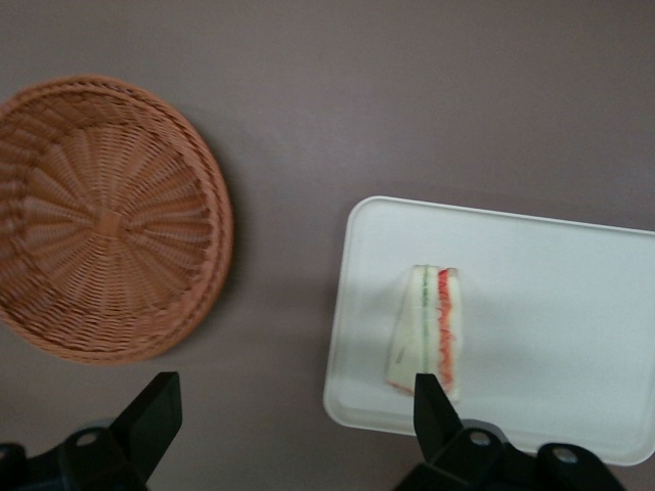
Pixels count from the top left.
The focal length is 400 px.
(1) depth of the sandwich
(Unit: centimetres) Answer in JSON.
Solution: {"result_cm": 44.6}
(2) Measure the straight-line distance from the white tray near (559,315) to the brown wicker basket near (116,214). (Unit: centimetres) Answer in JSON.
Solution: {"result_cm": 50.5}
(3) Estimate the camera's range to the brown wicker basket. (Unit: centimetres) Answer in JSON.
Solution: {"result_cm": 43.8}
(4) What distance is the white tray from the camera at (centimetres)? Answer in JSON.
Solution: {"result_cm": 43.9}
